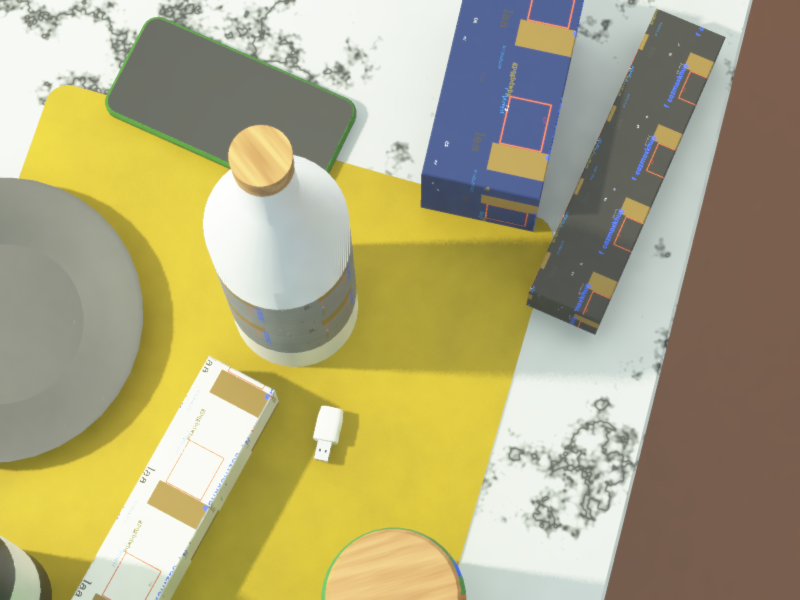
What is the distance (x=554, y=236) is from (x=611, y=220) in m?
0.04

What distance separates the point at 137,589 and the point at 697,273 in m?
1.06

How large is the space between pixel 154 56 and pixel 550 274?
0.937 feet

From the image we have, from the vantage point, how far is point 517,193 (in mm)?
1182

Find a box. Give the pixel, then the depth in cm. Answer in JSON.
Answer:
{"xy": [499, 109], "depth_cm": 119.4}

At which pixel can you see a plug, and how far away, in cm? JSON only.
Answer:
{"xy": [327, 431], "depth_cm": 120.8}

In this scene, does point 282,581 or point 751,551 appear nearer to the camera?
point 282,581

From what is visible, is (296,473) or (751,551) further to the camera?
(751,551)

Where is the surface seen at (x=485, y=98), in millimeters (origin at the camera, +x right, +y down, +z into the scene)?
(50, -118, 1196)

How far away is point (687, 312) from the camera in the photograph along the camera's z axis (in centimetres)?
208.9

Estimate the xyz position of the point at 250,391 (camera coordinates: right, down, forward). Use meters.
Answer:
(-0.087, 0.053, 1.186)

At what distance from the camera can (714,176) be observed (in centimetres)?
212.3

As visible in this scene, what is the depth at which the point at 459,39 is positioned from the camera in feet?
3.95

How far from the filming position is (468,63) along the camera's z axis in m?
1.20

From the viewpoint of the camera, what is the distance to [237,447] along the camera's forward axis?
1178 millimetres

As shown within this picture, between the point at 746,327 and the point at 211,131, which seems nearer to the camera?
the point at 211,131

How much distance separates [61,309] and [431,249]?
0.23 metres

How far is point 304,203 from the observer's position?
1012 millimetres

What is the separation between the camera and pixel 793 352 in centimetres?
207.8
